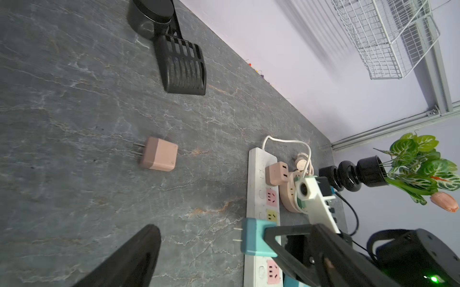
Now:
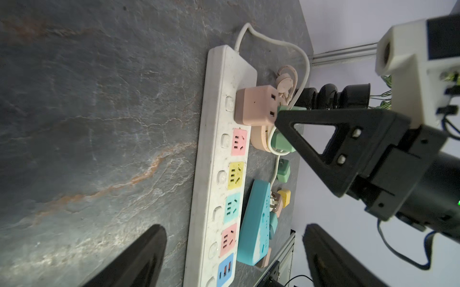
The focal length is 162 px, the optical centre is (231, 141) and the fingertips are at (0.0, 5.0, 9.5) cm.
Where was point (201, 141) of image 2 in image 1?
[248, 196]
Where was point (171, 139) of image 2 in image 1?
[233, 193]
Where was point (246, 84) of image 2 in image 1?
[270, 163]
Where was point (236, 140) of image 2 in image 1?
[269, 195]
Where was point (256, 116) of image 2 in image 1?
[276, 178]
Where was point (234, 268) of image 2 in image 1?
out of view
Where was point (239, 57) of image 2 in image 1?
[265, 152]
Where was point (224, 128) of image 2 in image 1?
[260, 187]
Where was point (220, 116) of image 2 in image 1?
[257, 180]
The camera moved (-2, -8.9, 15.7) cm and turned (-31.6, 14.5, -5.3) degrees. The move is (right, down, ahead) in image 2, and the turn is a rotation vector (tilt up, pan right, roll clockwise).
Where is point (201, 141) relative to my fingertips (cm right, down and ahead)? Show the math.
In image 1: (248, 196)
Lens distortion: small, but non-square pixels can throw off triangulation
Depth: about 18.7 cm
Right of the camera = (x - centre x) * depth / focal length = (201 - 231) * 18.7 / 162 = -3.5 cm
Down from the camera = (y - centre y) * depth / focal length = (141 - 141) * 18.7 / 162 = 0.0 cm
From the fingertips = (right, down, depth) - fingertips = (-3.5, 0.0, 18.7) - (0.0, 5.0, 9.5) = (-3.5, -5.0, 9.2) cm
Between the fingers? no
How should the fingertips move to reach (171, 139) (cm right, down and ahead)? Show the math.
In image 1: (233, 193)
Lens distortion: small, but non-square pixels can throw off triangulation
Depth: about 16.7 cm
Right of the camera = (x - centre x) * depth / focal length = (171 - 231) * 16.7 / 162 = -6.2 cm
Down from the camera = (y - centre y) * depth / focal length = (139 - 141) * 16.7 / 162 = -0.2 cm
From the fingertips = (right, down, depth) - fingertips = (-6.2, -0.2, 16.7) - (0.0, 5.0, 9.5) = (-6.2, -5.2, 7.2) cm
Between the fingers? no
